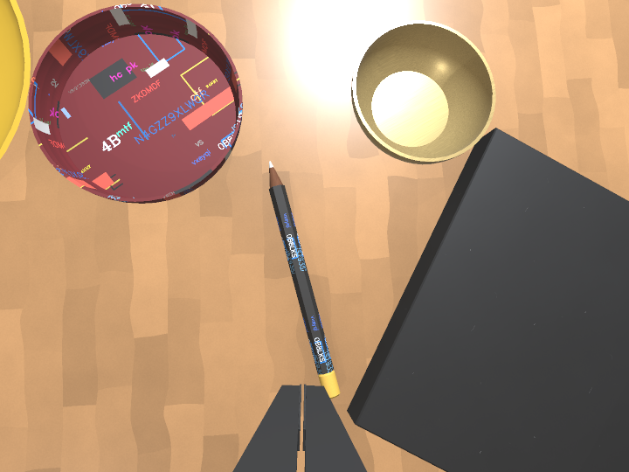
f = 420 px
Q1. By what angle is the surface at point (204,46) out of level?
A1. About 75°.

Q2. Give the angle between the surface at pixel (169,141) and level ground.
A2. About 0°.

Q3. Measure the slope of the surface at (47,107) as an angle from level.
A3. About 78°.

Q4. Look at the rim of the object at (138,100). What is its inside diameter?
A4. About 4 in.

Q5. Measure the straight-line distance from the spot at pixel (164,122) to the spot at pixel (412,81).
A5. About 6 in.

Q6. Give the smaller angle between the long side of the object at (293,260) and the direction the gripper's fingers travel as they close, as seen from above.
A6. About 73°.

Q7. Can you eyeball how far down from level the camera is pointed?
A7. About 81°.

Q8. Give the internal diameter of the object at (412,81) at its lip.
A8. About 3 in.

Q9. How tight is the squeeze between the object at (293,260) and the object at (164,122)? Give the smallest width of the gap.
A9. About 1 in.

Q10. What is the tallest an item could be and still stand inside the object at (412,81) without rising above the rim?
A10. About 1 in.

